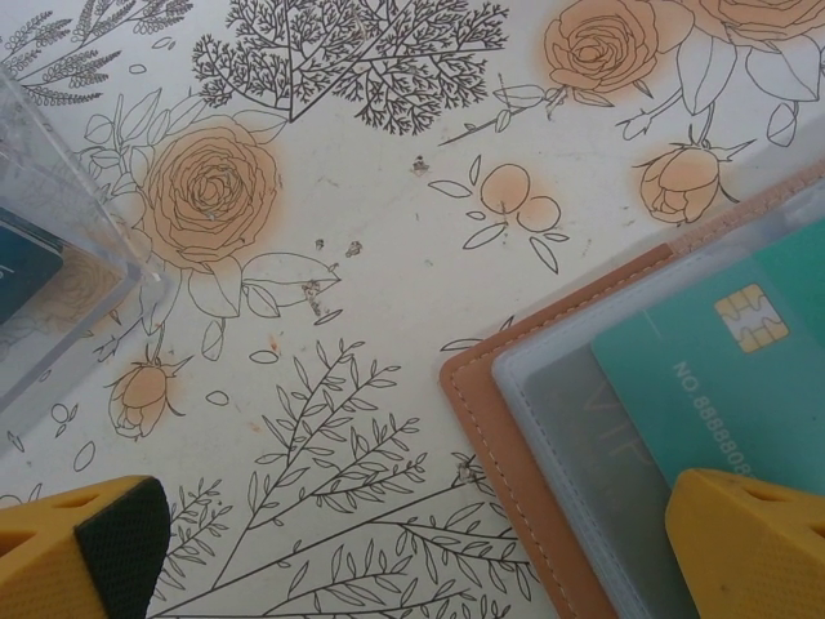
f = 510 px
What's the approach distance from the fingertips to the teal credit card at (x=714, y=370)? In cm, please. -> Still 1.3 cm.
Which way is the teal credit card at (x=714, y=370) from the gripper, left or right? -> From what I can see, right.
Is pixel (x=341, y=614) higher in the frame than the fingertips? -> No.
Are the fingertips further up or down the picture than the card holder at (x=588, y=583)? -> The fingertips are further up in the picture.
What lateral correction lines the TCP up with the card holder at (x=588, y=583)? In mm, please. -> About 36 mm right.
